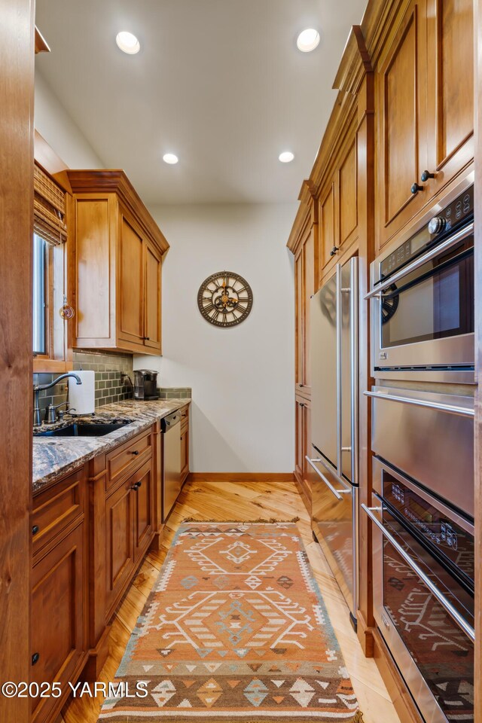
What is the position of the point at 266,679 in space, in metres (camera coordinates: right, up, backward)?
(0.10, -1.21, -1.32)

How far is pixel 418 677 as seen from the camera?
3.32 ft

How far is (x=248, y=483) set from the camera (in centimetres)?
359

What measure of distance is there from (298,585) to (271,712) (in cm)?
74

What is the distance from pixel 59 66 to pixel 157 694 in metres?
3.09

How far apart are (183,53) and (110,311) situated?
1.55 m

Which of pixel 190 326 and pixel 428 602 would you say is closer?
pixel 428 602

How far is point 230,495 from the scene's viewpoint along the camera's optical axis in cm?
324

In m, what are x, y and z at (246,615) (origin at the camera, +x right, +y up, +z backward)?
(0.03, -1.23, -1.67)

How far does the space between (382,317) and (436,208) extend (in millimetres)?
454

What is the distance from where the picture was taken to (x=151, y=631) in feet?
5.13

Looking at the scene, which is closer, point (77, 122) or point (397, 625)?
point (397, 625)

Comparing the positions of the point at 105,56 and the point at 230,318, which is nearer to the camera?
the point at 105,56

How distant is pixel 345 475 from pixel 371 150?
1419 millimetres

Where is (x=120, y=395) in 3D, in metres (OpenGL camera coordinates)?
(-1.15, -0.32, -3.27)

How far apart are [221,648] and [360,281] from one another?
1.67 meters

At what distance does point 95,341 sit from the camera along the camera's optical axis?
7.79 feet

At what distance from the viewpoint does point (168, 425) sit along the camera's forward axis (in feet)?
8.18

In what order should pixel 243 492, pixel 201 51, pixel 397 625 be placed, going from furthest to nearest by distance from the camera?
1. pixel 243 492
2. pixel 201 51
3. pixel 397 625

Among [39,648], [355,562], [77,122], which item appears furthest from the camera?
[77,122]

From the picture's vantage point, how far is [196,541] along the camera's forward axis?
94.2 inches

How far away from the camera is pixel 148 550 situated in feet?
7.33

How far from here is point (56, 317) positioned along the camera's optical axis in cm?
223
